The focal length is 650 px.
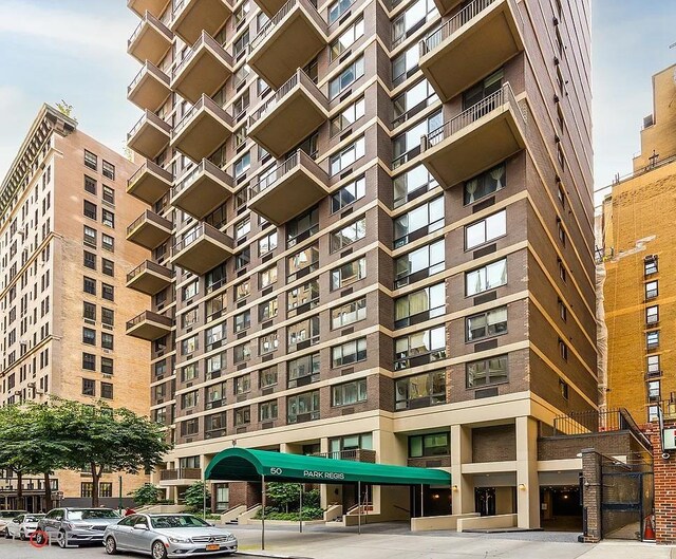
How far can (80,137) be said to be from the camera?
72.4 meters

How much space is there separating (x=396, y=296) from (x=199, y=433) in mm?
21883

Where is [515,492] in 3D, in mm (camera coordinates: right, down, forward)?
(8760, 10501, 31828)

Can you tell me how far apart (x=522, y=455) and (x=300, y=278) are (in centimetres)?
1739

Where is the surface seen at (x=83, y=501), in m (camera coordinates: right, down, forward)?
(-24.44, 21.34, 62.22)

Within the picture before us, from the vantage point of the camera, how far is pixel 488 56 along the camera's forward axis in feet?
105

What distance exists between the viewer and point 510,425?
3034 cm

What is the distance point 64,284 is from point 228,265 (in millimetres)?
28245

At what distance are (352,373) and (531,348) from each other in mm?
10152

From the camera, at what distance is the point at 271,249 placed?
43.2 meters

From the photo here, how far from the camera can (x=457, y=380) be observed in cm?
3150

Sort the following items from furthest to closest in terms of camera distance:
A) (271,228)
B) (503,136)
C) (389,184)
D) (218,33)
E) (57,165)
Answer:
(57,165) → (218,33) → (271,228) → (389,184) → (503,136)

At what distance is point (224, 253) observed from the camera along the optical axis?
1850 inches

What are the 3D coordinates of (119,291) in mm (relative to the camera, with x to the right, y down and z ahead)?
(-24516, 1306, 72688)

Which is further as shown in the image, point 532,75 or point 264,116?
point 264,116

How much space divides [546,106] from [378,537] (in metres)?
25.3

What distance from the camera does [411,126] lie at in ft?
118

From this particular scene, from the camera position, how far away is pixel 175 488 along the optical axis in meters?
50.3

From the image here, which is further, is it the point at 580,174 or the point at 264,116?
the point at 580,174

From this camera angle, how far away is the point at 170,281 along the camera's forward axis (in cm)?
5706

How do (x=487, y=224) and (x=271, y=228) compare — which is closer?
(x=487, y=224)

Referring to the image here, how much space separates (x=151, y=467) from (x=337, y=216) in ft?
62.1

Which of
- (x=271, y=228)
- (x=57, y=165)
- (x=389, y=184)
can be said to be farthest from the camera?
(x=57, y=165)
